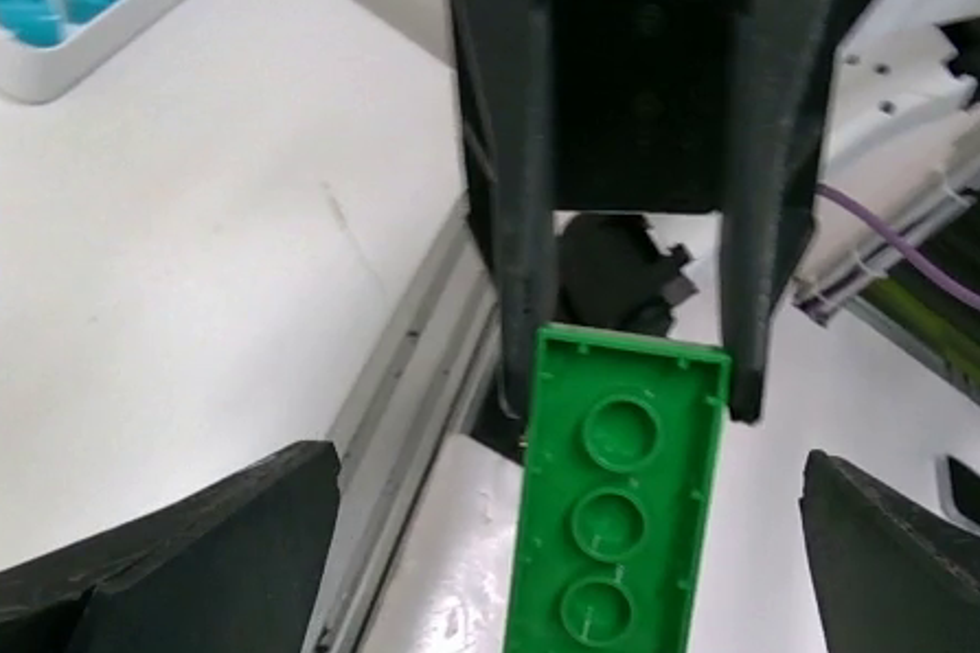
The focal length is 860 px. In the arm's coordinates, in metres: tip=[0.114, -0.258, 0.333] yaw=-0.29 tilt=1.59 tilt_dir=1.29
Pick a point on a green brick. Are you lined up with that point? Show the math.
Green brick: pixel (630, 408)
Going straight down, the gripper lands at: (563, 468)
Gap right in the image ≈ 0.001 m
Gap up in the image ≈ 0.002 m
Image right, in the arm's axes = (cos(yaw), sin(yaw)) = (cos(-0.29), sin(-0.29)) = (0.958, -0.286)
Image up, in the arm's axes = (-sin(yaw), cos(yaw)) = (0.286, 0.958)
Move = gap right · image right + gap up · image up = 0.001 · (0.958, -0.286) + 0.002 · (0.286, 0.958) = (0.002, 0.002) m
Goal = tip + move = (0.114, -0.258) + (0.002, 0.002) = (0.116, -0.256) m
Distance to move = √(0.002² + 0.002²) = 0.003 m
Lined up (within 0.02 m)? 0.003 < 0.02, so yes
